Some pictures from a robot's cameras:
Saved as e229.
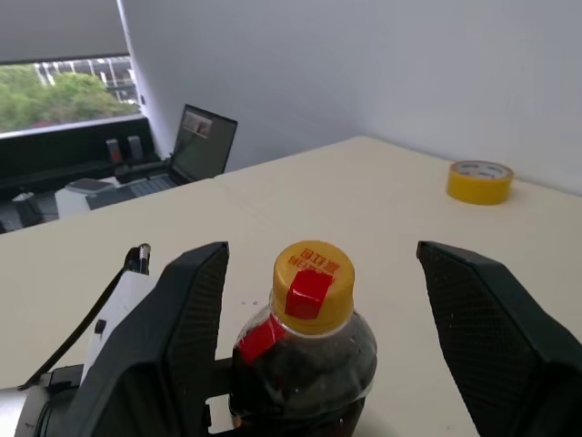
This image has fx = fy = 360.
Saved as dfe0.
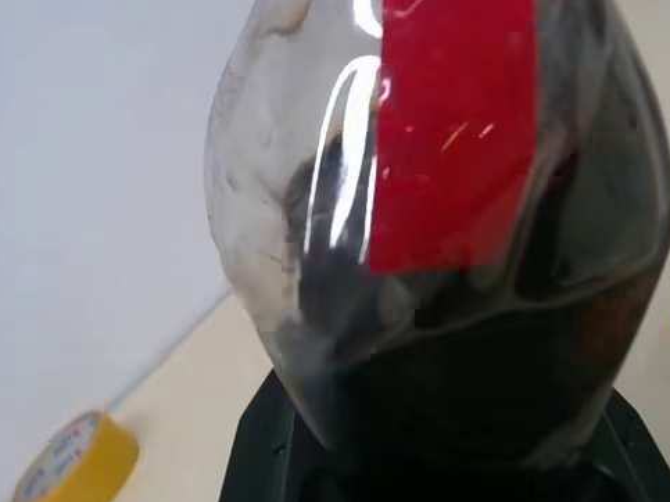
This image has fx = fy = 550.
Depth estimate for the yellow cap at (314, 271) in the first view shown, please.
Around 4.4 inches.
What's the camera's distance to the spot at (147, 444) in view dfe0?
Around 18.1 inches.
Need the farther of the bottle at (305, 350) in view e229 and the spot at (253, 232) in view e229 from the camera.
The spot at (253, 232) in view e229.
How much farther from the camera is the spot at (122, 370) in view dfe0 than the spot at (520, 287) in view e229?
17.8 inches.
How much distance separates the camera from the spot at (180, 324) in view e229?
Around 2.5 inches.
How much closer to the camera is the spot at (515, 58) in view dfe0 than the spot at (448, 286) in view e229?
1.2 inches.
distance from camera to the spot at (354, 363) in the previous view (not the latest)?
Around 5.1 inches.
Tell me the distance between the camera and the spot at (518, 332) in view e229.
Around 2.4 inches.
